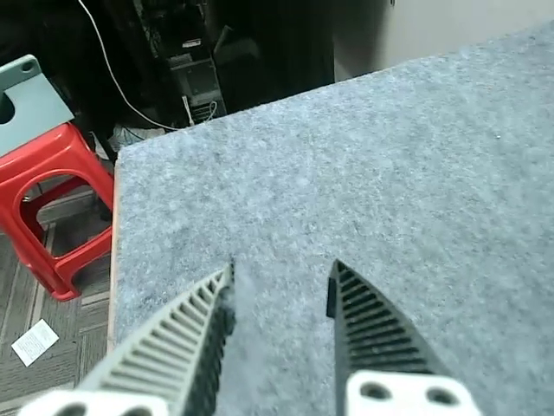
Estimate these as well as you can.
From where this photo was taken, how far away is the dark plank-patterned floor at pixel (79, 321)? Its depth is about 1048 millimeters.
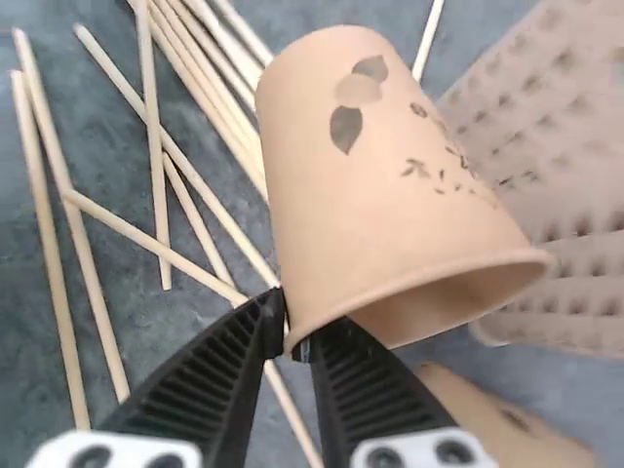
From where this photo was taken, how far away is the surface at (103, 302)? Its depth is about 220 millimeters.
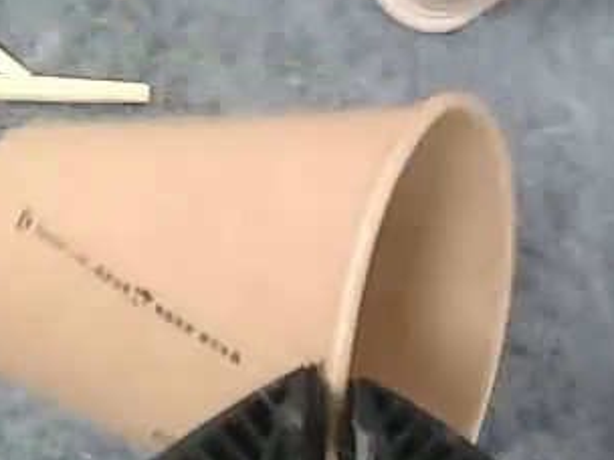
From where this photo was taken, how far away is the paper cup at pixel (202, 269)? Its depth is about 151 millimeters.
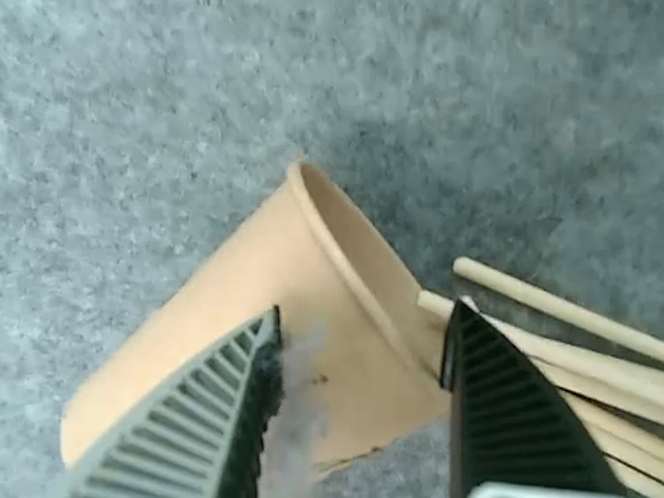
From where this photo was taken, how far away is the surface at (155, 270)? Its depth is about 174 millimeters.
